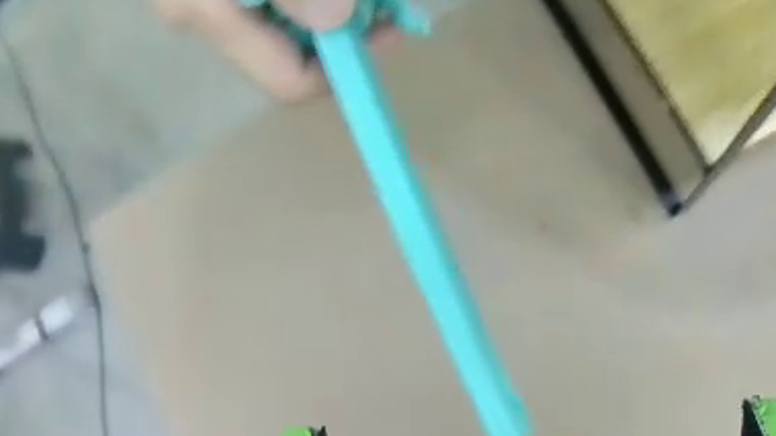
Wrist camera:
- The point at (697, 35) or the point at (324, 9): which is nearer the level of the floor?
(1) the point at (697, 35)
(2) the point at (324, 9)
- 1
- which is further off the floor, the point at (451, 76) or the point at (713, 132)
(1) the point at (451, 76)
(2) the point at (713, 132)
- 2
